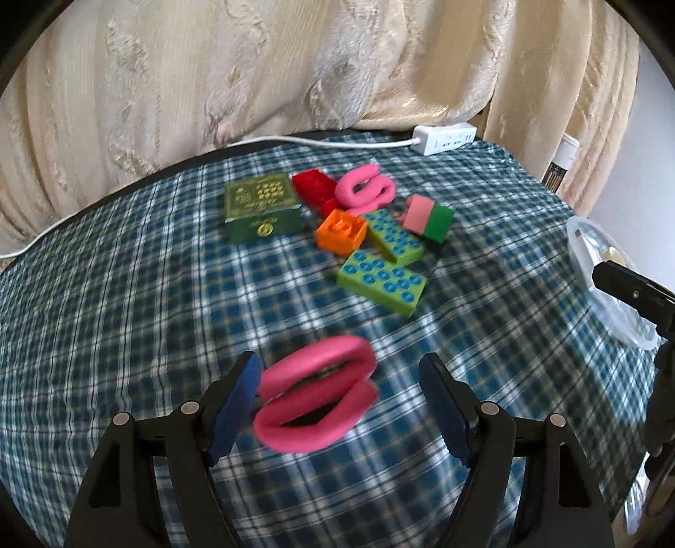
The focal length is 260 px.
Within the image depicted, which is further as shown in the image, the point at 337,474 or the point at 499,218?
the point at 499,218

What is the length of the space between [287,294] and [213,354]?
70 mm

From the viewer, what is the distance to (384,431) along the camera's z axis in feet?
0.437

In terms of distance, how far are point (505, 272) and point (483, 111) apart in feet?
1.573

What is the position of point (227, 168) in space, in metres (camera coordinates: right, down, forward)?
(-0.154, -0.162, 0.311)

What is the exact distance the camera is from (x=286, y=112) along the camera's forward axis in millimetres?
331

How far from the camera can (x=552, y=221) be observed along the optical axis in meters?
0.281

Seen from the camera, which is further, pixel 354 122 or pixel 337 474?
pixel 354 122

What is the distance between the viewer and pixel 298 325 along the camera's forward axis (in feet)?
0.572

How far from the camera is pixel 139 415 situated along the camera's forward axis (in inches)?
4.74

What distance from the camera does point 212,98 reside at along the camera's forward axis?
0.868 feet

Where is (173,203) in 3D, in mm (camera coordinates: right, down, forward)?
(-201, -100, 260)

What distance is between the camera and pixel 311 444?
0.378 feet

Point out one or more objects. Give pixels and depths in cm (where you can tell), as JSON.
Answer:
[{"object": "dark green box", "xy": [261, 207], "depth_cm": 20.5}, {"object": "red block", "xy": [314, 188], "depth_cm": 24.2}, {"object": "orange block", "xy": [341, 230], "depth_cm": 20.5}, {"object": "pink-and-green block", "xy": [427, 215], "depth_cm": 20.8}, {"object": "pink hair tie", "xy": [316, 401]}, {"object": "blue-green plaid cloth", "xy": [126, 316], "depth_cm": 16.6}]

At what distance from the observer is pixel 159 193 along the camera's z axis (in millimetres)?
278

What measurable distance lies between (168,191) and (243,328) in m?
0.250

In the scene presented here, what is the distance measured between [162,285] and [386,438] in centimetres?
20.8

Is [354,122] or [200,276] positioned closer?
[200,276]
